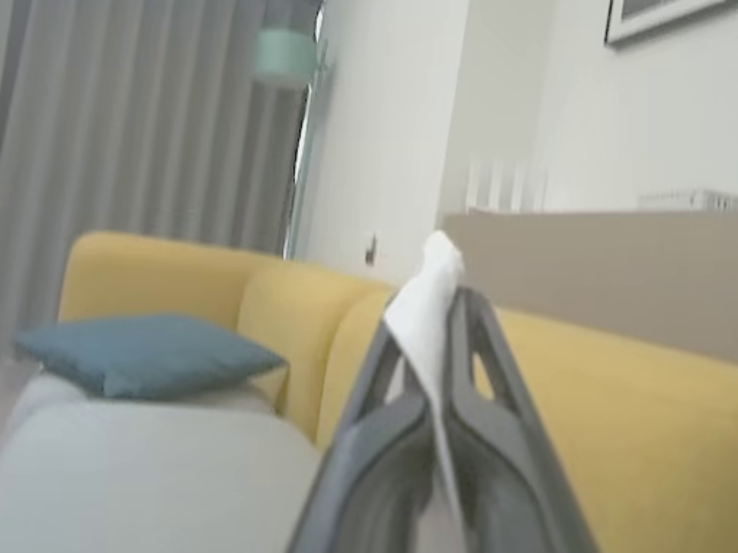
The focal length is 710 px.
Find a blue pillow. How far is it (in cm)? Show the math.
Pixel: (132, 357)
Opposite edges: (42, 363), (270, 351)
Size in pixels = √((270 - 42)² + (363 - 351)²) = 228 px
Real size ≈ 51.3 cm
Depth = focal length · real size / size in pixels = 710 · 51.3 / 228 = 159.8 cm
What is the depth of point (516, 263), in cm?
155.3
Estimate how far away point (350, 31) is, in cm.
321.7
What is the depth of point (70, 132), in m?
3.343
